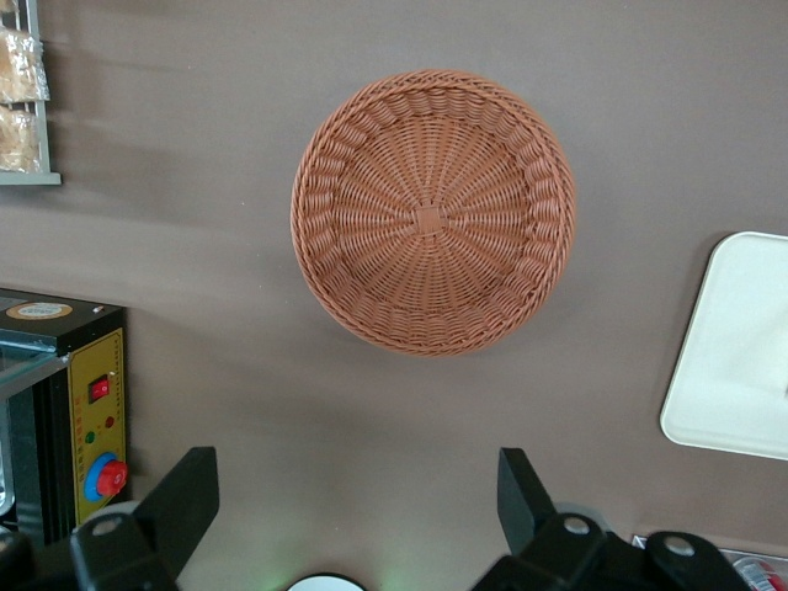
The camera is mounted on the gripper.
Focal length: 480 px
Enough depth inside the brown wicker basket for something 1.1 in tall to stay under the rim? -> yes
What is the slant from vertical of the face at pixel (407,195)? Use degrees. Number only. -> 87
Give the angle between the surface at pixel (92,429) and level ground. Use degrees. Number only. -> 90
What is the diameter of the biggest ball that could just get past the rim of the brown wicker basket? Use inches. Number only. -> 10.8
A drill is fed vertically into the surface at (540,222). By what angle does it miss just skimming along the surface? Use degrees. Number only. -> 32
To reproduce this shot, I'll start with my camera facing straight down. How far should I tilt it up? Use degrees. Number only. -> 14
